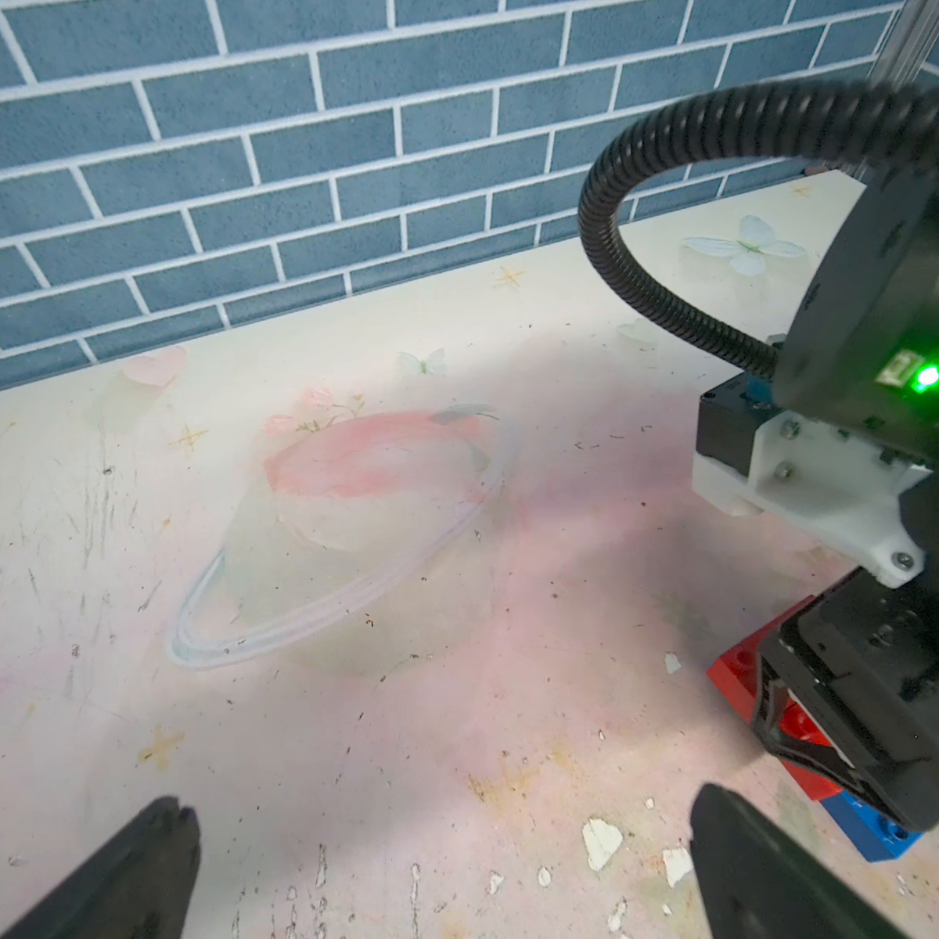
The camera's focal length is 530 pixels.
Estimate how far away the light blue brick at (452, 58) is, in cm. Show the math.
Physical span ~ 19.9 cm
Endpoints: (322, 80), (560, 41)
Span in the image = sqrt((560 - 322)**2 + (80 - 41)**2) = 241 px
Depth = focal length * physical span / span in the image = 530 * 19.9 / 241 = 43.8 cm
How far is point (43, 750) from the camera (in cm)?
27.9
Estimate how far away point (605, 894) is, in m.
0.240
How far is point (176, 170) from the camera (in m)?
0.399
